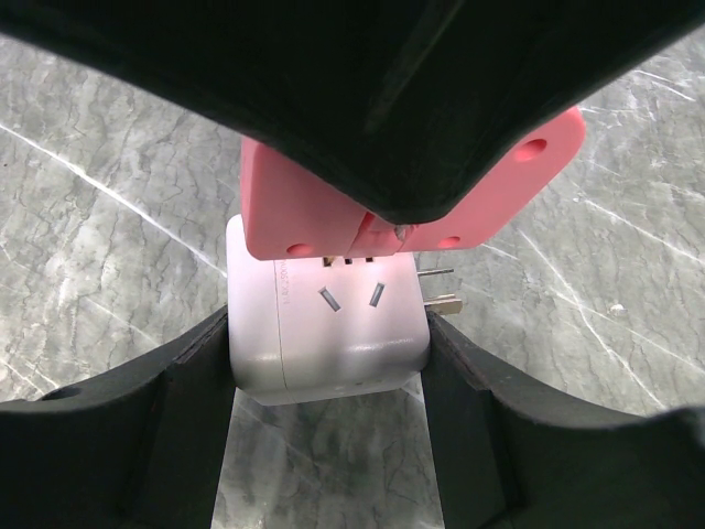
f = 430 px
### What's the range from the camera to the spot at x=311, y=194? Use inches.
3.3

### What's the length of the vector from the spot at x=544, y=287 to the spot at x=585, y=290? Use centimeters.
1.9

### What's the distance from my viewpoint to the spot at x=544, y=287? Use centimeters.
19.1

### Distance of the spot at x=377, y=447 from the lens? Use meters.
0.163

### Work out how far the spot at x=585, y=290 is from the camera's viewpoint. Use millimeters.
191

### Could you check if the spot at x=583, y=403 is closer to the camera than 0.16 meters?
yes

